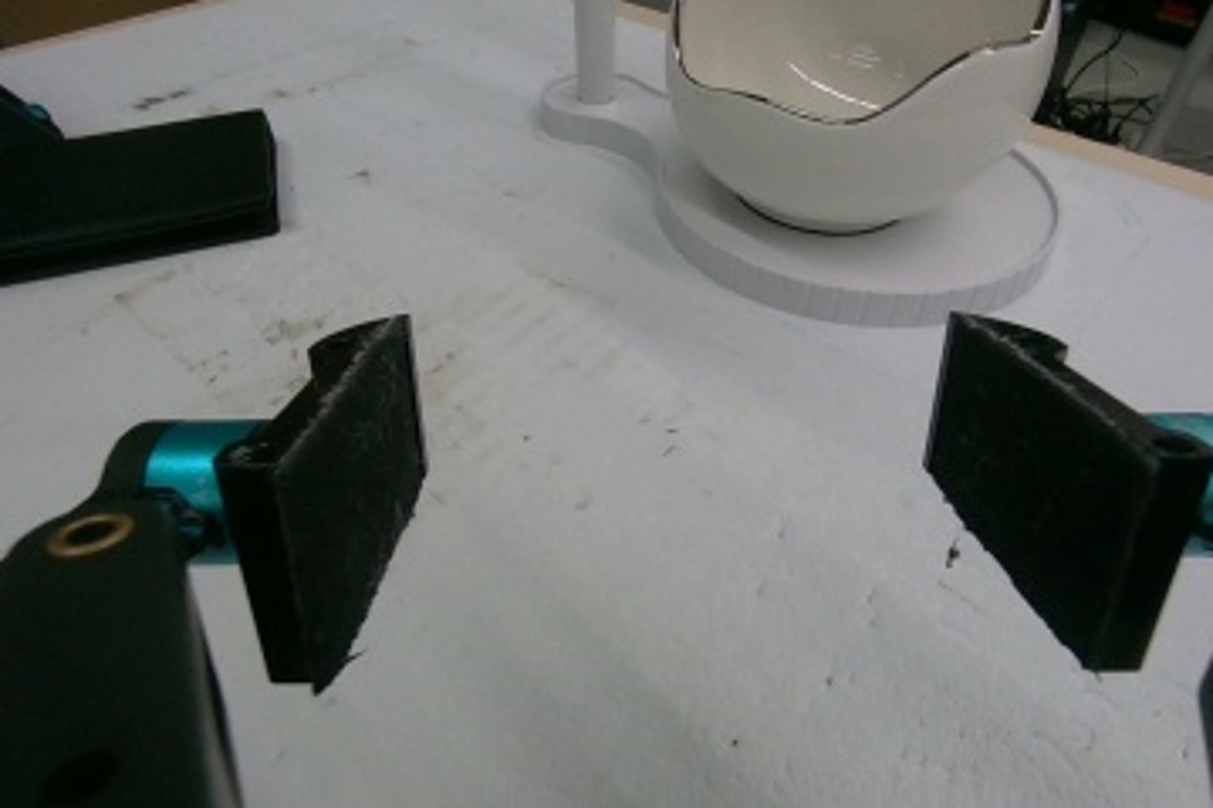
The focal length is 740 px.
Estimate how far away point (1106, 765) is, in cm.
15.7
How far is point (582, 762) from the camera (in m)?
0.15
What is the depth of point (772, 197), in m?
0.27
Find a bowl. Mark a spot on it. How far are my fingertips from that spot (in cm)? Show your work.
Where the fingertips would meet: pixel (675, 458), depth ~ 11.2 cm
Bowl: pixel (890, 72), depth ~ 30.7 cm
Ahead = object depth - fingertip depth = 30.7 - 11.2 = 19.5 cm
Right of the fingertips ~ 10.7 cm
Down from the fingertips ~ -14.8 cm
Total distance = sqrt(ahead**2 + right**2 + down**2) = sqrt(19.5**2 + 10.7**2 + (-14.8)**2) = 26.7 cm
